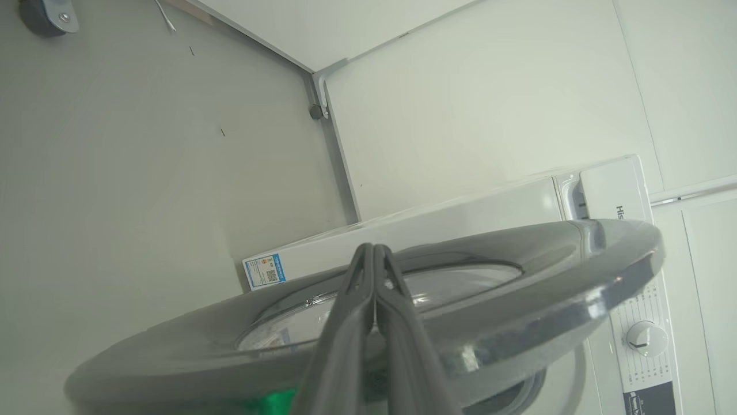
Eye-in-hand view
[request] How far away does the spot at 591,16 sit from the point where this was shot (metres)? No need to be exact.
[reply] I'd say 0.74 metres.
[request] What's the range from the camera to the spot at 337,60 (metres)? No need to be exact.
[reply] Looks like 0.94 metres.
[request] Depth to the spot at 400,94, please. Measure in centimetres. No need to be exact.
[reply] 91 centimetres or so.
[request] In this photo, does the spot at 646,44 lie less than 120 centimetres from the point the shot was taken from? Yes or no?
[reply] yes
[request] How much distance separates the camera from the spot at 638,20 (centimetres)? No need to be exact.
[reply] 71 centimetres from the camera.
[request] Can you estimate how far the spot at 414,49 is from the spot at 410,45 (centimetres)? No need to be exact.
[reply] Close to 2 centimetres.
